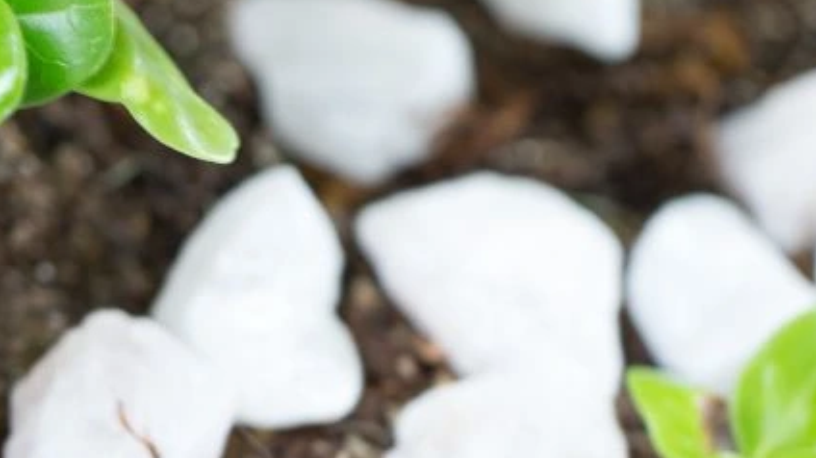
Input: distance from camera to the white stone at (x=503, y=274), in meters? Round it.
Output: Looks like 0.42 m.
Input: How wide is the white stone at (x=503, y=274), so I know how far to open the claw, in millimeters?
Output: 40 mm, roughly.
